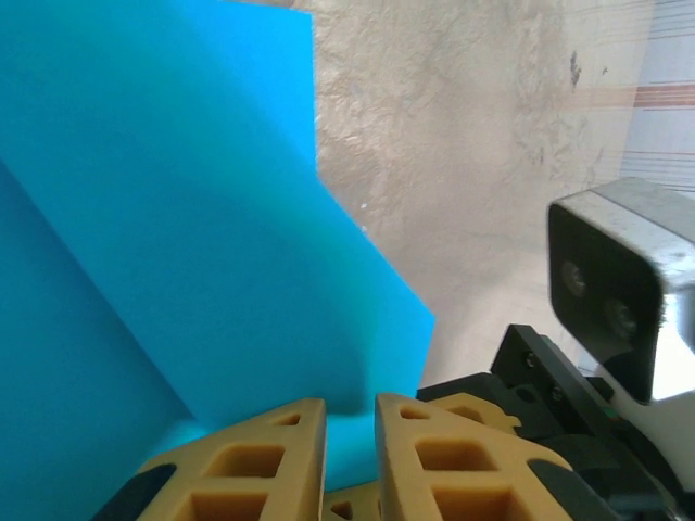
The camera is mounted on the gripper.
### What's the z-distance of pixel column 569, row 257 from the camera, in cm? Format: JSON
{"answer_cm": 10.9}

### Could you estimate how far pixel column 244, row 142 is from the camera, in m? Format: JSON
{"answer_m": 0.081}

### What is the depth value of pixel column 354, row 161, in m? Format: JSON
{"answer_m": 0.120}

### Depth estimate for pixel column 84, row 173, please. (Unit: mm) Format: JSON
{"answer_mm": 63}

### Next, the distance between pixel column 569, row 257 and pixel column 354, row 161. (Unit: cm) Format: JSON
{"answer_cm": 6.3}

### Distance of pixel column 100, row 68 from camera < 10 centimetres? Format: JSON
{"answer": true}

